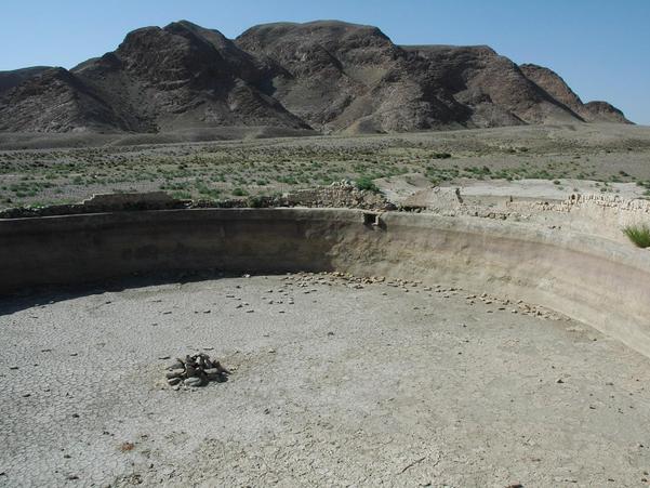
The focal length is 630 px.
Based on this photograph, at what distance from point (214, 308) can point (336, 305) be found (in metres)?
2.38

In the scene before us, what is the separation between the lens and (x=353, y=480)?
21.6 feet

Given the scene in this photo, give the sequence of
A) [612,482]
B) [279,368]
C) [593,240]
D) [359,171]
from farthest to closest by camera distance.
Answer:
[359,171], [593,240], [279,368], [612,482]

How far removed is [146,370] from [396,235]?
7101 millimetres

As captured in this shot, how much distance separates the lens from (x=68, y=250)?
566 inches

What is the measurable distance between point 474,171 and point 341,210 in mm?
22692

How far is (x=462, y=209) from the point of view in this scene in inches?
643

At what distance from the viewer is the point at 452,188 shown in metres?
22.0

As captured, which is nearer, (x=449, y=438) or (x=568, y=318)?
(x=449, y=438)

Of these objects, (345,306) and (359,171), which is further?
(359,171)

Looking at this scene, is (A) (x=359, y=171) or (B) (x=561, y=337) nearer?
(B) (x=561, y=337)

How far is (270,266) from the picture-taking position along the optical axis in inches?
602

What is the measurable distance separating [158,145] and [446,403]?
6507 cm

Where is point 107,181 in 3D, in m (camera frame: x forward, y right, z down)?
(30.62, -10.56, -3.05)

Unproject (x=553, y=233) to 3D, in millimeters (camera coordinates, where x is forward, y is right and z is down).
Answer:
(12115, 4422, -210)

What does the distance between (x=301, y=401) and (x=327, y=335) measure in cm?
246

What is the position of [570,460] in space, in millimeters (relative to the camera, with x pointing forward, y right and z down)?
(6841, 2687, 2367)

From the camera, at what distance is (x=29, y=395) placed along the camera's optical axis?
8.51 meters

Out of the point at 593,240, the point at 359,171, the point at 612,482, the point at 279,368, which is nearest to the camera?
the point at 612,482

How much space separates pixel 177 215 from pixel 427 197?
23.5 ft

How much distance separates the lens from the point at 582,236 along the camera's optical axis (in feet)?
37.7

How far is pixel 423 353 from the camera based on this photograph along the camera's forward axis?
9.89m

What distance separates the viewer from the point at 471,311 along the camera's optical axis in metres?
11.9
